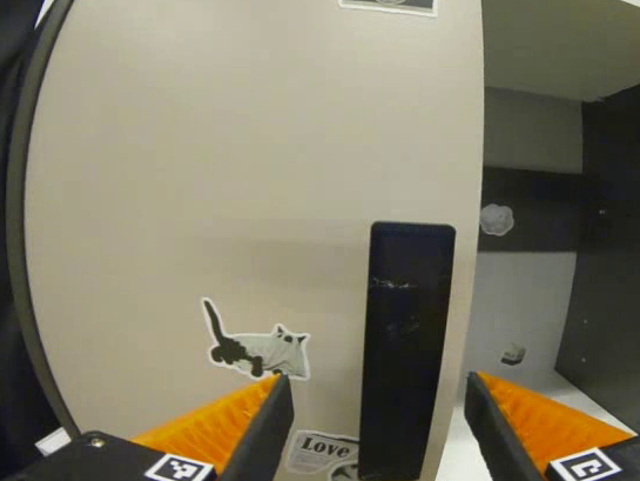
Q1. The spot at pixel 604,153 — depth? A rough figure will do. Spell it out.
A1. one hundred forty-three millimetres

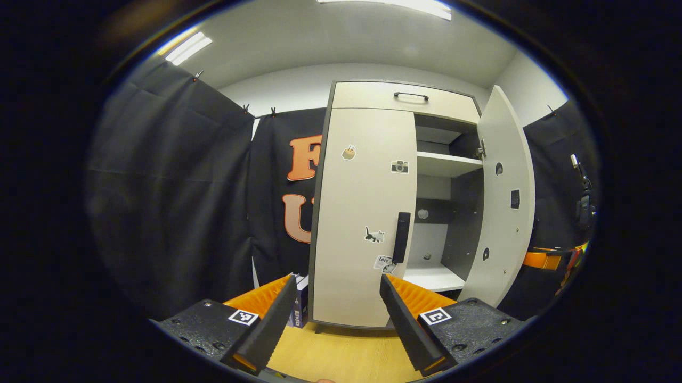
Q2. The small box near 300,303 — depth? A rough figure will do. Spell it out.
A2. five hundred one millimetres

